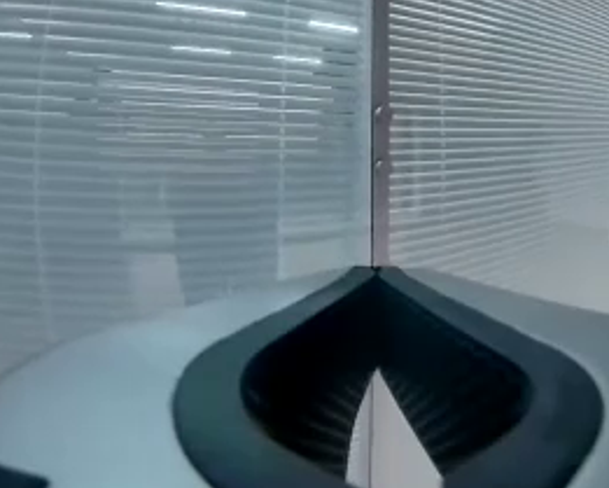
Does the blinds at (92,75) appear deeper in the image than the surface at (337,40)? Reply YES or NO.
NO
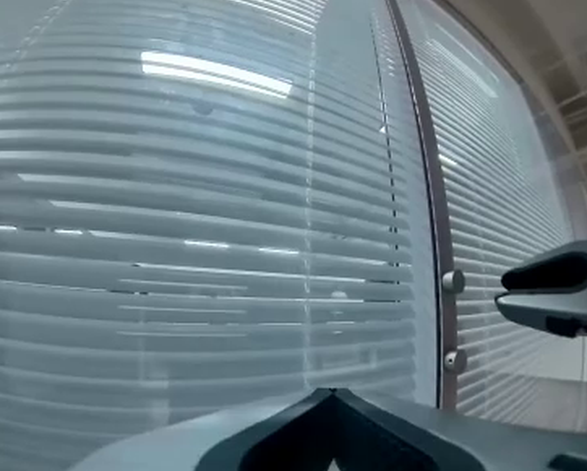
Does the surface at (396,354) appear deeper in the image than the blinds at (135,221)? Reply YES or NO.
YES
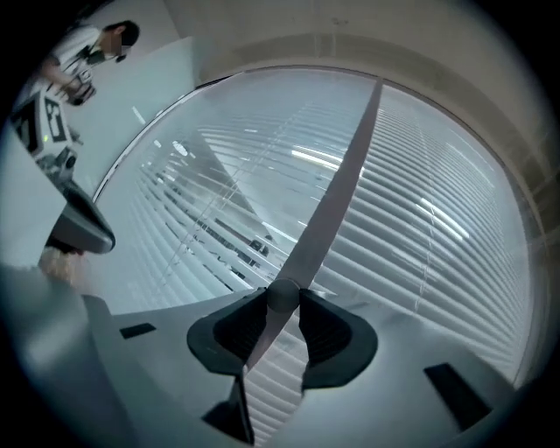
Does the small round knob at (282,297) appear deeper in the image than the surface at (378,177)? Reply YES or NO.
NO
